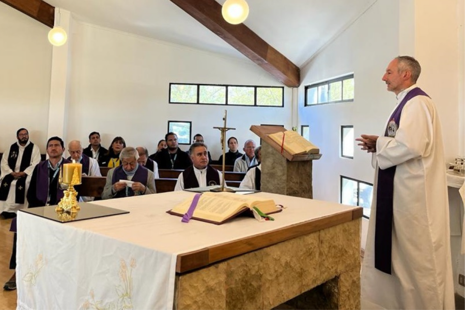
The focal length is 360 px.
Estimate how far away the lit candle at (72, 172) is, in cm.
156.5
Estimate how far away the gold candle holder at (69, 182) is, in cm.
159.6
